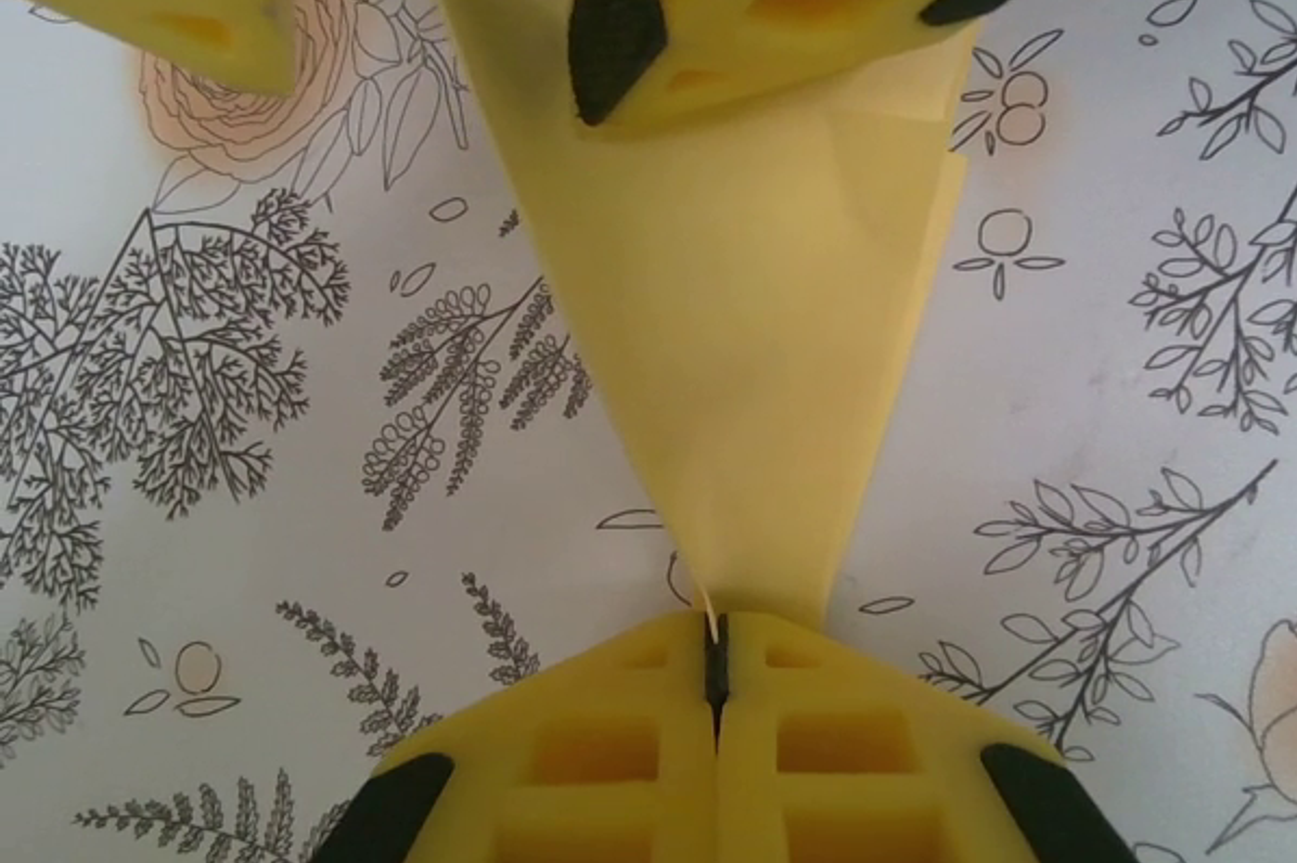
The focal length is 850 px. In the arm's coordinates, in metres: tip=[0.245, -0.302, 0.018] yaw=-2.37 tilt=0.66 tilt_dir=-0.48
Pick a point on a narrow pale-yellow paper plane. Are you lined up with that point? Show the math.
Narrow pale-yellow paper plane: pixel (738, 324)
Going straight down, the gripper lands at: (726, 648)
Error right in the picture ≈ 0.003 m
Error up in the picture ≈ 0.038 m
Picture right, in the arm's axes = (cos(yaw), sin(yaw)) = (cos(-2.37), sin(-2.37)) = (-0.717, -0.697)
Picture up, in the arm's axes = (-sin(yaw), cos(yaw)) = (0.697, -0.717)
Move = error right × picture right + error up × picture up = 0.003 × (-0.717, -0.697) + 0.038 × (0.697, -0.717) = (0.024, -0.029) m
Target = tip + move = (0.245, -0.302) + (0.024, -0.029) = (0.269, -0.331) m
Distance to move = √(0.024² + (-0.029)²) = 0.038 m
Lined up (within 0.02 m)? 0.038 ≥ 0.02, so no
